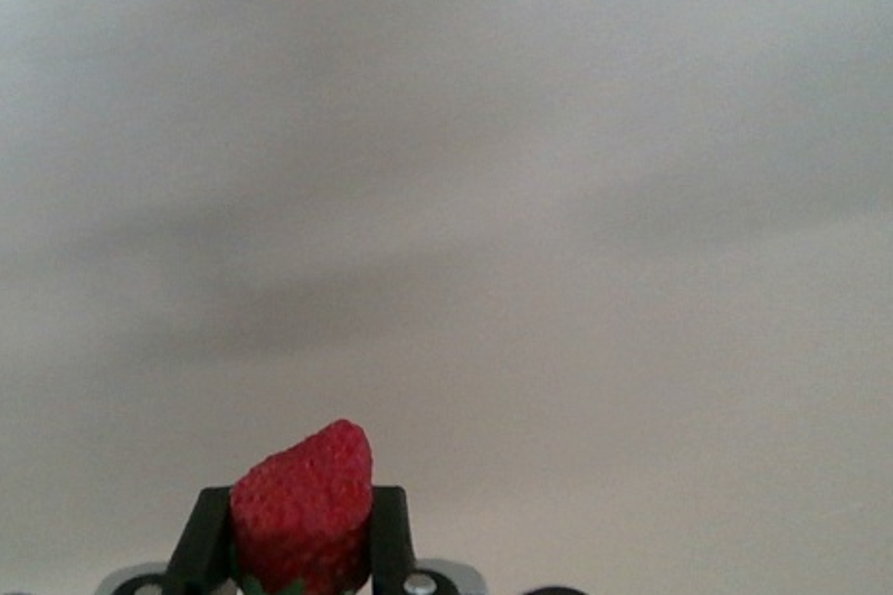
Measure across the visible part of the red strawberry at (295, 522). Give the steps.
Physical span: about 2.6 cm
Edges: (233, 522), (368, 522)
Span in the image = 368 - 233 = 135 px
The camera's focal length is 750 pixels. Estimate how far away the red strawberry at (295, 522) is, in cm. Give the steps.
Distance = focal length * physical span / span in the image = 750 * 2.6 / 135 = 14.4 cm
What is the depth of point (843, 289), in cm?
26.2
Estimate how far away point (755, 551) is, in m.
0.324
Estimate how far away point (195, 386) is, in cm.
31.9
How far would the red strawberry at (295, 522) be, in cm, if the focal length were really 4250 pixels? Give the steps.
Distance = focal length * physical span / span in the image = 4250 * 2.6 / 135 = 81.9 cm
